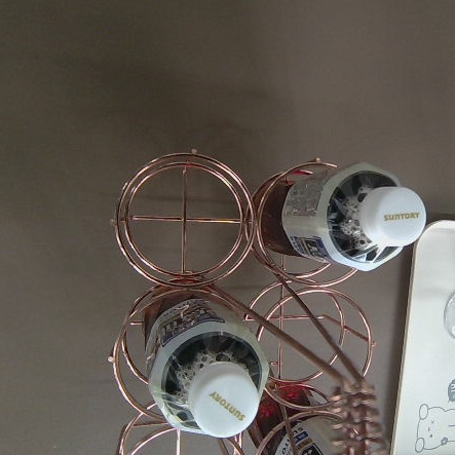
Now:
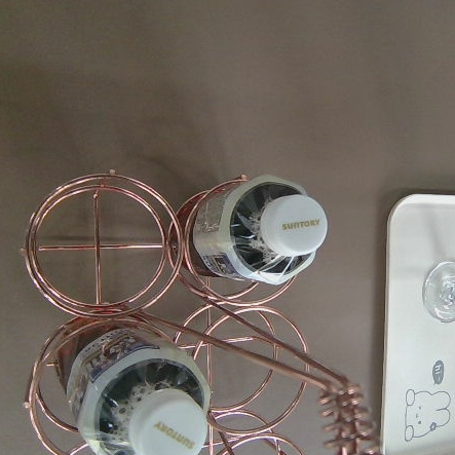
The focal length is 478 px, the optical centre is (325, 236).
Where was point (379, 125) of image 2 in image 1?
[416, 151]
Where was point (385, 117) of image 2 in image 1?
[422, 143]
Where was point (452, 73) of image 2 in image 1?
out of view
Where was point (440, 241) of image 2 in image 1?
out of view
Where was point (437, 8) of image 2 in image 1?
out of view
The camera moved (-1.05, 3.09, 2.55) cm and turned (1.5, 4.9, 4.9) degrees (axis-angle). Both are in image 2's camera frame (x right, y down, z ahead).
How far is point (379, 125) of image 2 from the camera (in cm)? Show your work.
In image 1: (416, 151)
Lens distortion: small
Without the rotation = (416, 151) rotated by (-1.5, -4.9, -4.9) degrees = (367, 159)
Shift in y = 159 - 125 = 34 px
Pixels from centre = 159 - 236 = -77 px
Depth = (focal length * move down - pixels from centre * move ahead) / shift = (478 * 3.09 - (-77) * 2.55) / 34 = (1477.02 - (-196.35)) / 34 = 1673.37 / 34 = 49.2 cm
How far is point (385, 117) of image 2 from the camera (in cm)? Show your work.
In image 1: (422, 143)
Lens distortion: small
Without the rotation = (422, 143) rotated by (-1.5, -4.9, -4.9) degrees = (372, 151)
Shift in y = 151 - 117 = 34 px
Pixels from centre = 151 - 236 = -85 px
Depth = (focal length * move down - pixels from centre * move ahead) / shift = (478 * 3.09 - (-85) * 2.55) / 34 = (1477.02 - (-216.75)) / 34 = 1693.77 / 34 = 49.8 cm
